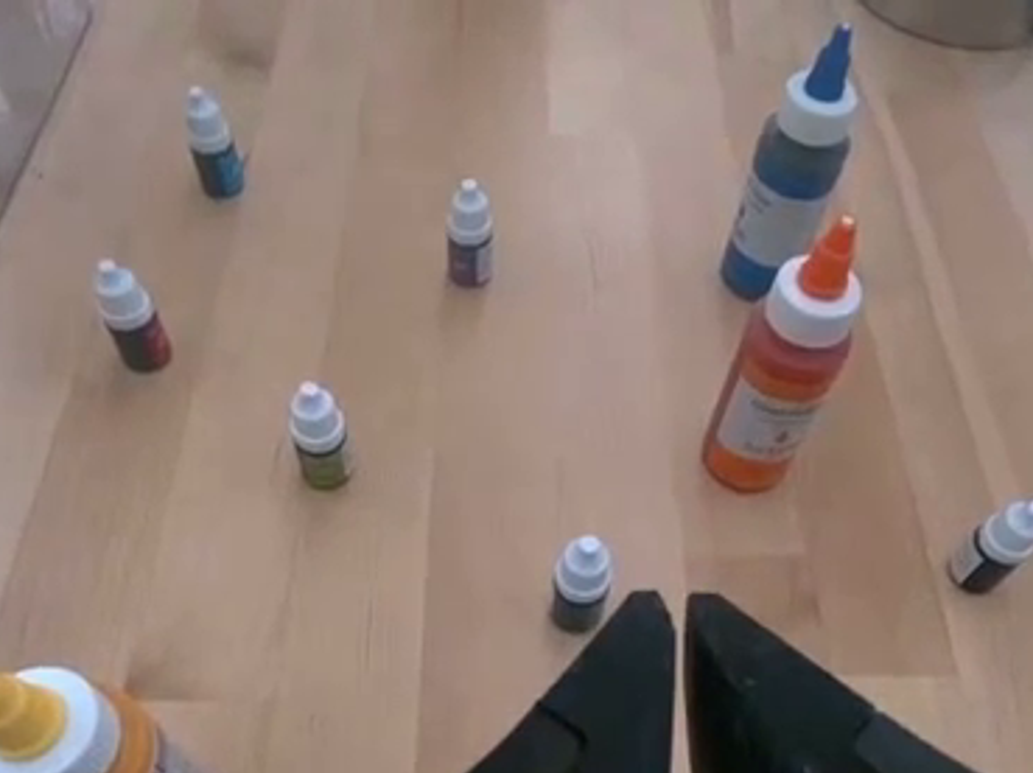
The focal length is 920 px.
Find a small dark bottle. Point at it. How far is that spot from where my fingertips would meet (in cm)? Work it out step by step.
Where the fingertips would meet: pixel (667, 654), depth ≈ 10.9 cm
Small dark bottle: pixel (127, 309), depth ≈ 33.3 cm
Ahead = object depth - fingertip depth = 33.3 - 10.9 = 22.4 cm
Right of the fingertips ≈ -17.6 cm
Down from the fingertips ≈ -8.8 cm
Straight-line distance = √(ahead² + right² + down²) = √(22.4² + (-17.6)² + (-8.8)²) = 29.8 cm
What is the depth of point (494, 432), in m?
0.357
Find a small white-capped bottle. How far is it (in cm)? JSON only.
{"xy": [314, 418], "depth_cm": 30.7}
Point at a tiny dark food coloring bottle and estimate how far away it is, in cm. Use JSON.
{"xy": [1000, 544], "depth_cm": 31.5}
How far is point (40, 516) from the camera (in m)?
0.320
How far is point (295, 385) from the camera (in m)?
0.361
